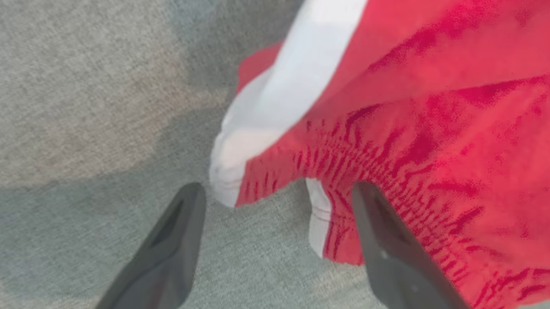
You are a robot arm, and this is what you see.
The difference in camera distance, the point at (x=133, y=26) minus the point at (x=402, y=277), is 52 mm.
The point at (x=274, y=247) lies at a distance from the point at (x=59, y=17) of about 113 mm.
The estimated distance from the point at (x=402, y=277) to the point at (x=221, y=256) is 93 mm.
The point at (x=221, y=256) appears at a camera distance of 152 mm.
